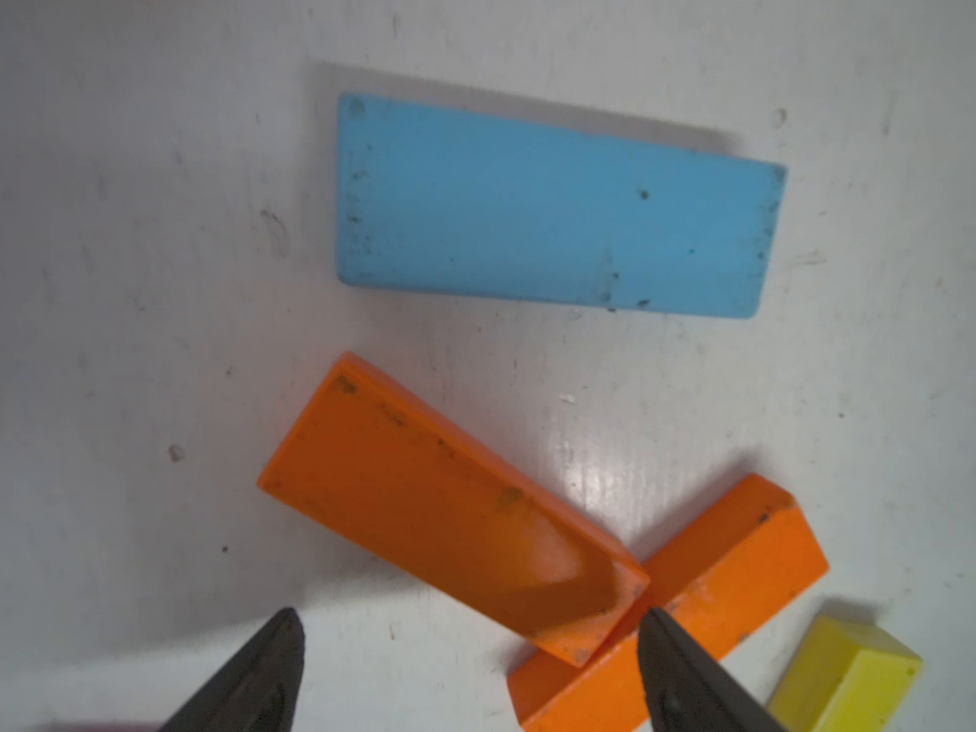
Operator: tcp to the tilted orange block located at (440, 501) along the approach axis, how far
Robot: 0.006 metres from the fingertips.
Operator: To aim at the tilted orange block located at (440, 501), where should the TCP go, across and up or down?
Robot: 0.002 metres left and 0.027 metres up, roughly.
